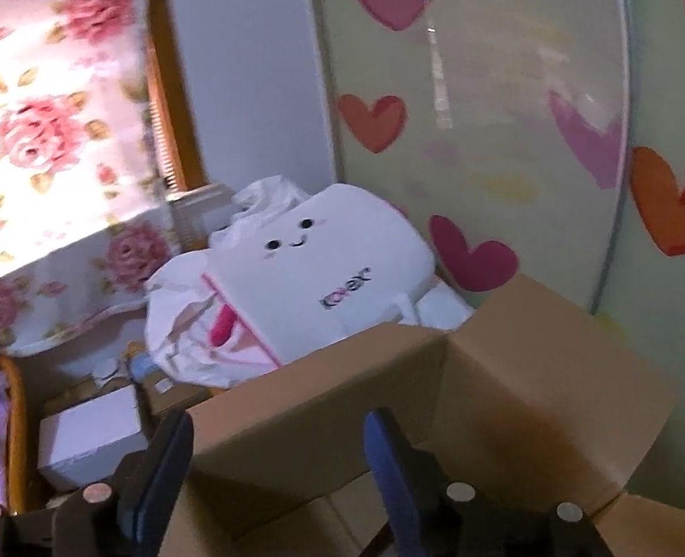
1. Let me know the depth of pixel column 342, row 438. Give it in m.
about 0.384 m
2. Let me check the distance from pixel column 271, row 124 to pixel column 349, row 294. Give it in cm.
about 55.5 cm
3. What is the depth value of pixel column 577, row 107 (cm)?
about 50.3 cm
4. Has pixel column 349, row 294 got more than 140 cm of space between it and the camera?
no
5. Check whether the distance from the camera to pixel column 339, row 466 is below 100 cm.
yes
